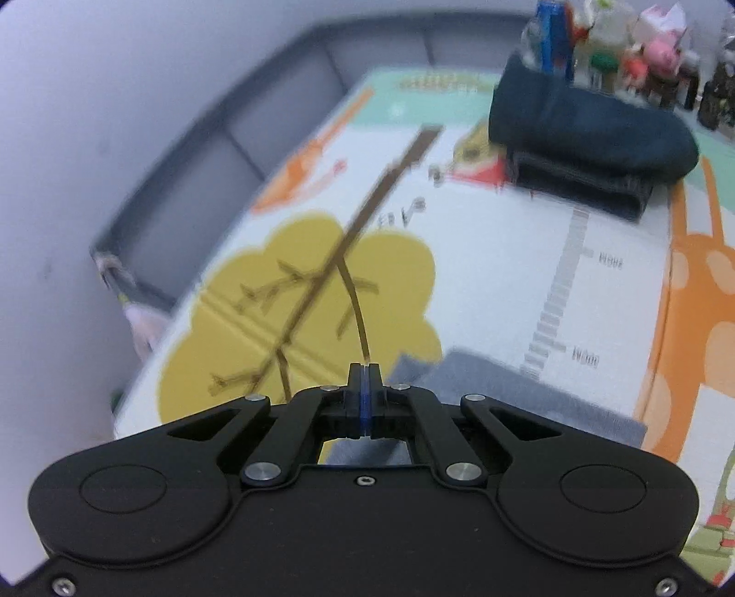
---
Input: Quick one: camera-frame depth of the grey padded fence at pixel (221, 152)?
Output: ~137.9 cm.
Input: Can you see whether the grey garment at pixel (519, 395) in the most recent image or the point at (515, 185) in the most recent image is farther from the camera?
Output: The point at (515, 185) in the most recent image.
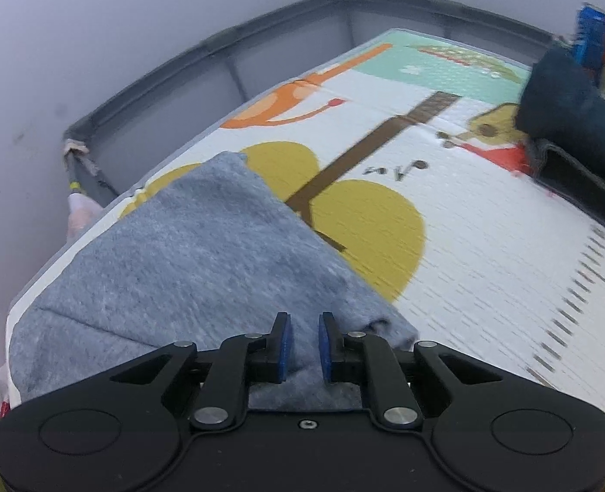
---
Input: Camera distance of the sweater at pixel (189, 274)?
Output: ~20.0 cm.
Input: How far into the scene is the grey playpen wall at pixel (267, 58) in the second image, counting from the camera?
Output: ~139.5 cm.
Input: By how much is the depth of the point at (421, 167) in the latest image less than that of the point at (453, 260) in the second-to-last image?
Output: 6.8 cm.
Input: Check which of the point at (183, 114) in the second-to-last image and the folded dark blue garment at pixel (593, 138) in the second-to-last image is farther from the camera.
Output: The point at (183, 114) in the second-to-last image.
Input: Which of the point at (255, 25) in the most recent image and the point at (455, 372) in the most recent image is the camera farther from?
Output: The point at (255, 25) in the most recent image.
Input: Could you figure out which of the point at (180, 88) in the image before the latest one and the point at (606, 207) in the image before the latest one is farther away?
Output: The point at (180, 88) in the image before the latest one.
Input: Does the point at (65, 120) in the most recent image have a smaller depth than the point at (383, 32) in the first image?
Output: Yep.
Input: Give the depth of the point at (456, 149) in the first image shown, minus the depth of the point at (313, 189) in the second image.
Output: 15.7 cm.
